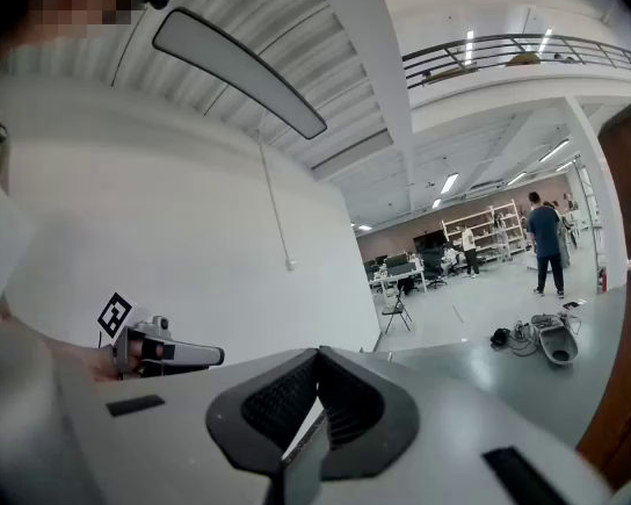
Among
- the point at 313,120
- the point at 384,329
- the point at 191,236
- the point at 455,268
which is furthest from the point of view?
the point at 455,268

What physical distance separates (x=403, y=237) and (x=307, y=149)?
465.7 cm

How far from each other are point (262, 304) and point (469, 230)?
227.25 inches

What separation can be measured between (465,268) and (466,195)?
2.640 metres

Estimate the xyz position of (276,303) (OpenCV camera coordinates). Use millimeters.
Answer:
(-276, 358, 1194)

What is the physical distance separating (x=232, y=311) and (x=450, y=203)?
21.392ft

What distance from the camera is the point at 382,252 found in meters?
5.807

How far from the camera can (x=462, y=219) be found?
4684 millimetres

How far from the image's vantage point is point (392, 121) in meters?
1.437

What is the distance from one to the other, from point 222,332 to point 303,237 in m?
1.143

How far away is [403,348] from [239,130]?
342.3 centimetres

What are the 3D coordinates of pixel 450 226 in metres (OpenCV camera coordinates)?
(4.486, -0.908, 4.946)

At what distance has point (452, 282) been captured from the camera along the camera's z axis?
14.951 ft

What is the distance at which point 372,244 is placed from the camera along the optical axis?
5.911m

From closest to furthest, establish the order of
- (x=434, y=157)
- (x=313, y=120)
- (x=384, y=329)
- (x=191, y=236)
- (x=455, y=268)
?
1. (x=191, y=236)
2. (x=313, y=120)
3. (x=434, y=157)
4. (x=384, y=329)
5. (x=455, y=268)

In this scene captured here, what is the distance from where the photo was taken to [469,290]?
11.303ft

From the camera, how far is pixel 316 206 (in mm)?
2175

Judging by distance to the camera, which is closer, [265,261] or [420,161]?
[265,261]

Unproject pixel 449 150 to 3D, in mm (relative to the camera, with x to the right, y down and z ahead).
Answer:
(2364, -1871, 2435)

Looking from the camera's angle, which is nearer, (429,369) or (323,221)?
(429,369)

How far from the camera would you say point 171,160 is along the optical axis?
78.6cm

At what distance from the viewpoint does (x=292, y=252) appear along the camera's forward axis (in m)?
1.525
